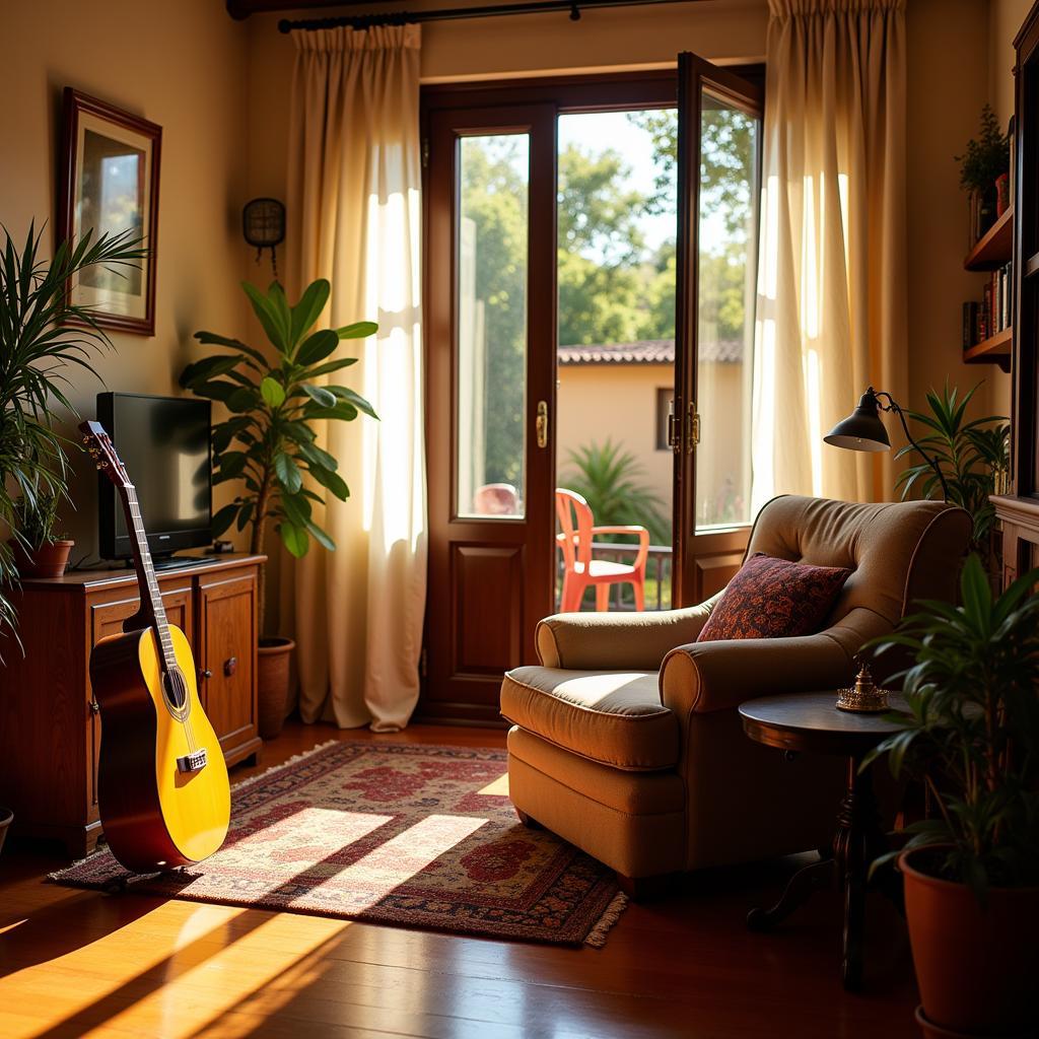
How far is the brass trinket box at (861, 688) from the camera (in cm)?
256.4
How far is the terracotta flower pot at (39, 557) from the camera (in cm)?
332.8
